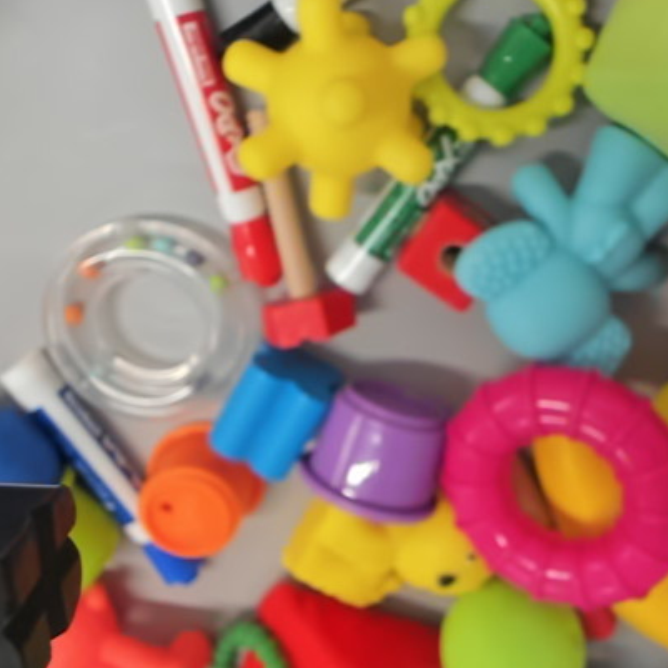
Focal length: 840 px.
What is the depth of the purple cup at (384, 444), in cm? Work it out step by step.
Physical span ≈ 5.2 cm
Opposite edges: (356, 514), (405, 394)
Span in the image = √((405 - 356)² + (514 - 394)²) = 130 px
Depth = focal length × physical span / span in the image = 840 × 5.2 / 130 = 33.6 cm
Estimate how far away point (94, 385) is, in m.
0.357
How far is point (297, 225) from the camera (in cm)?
32.3
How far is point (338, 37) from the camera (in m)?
0.271
